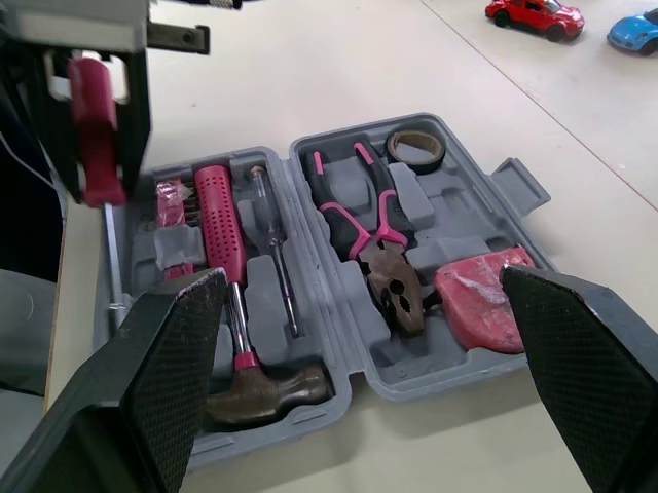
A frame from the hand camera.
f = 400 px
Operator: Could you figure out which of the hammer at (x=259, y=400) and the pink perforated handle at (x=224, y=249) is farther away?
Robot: the pink perforated handle
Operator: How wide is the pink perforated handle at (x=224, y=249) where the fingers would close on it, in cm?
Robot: 2.2 centimetres
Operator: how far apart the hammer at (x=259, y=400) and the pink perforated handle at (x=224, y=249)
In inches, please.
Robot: 3.6 inches
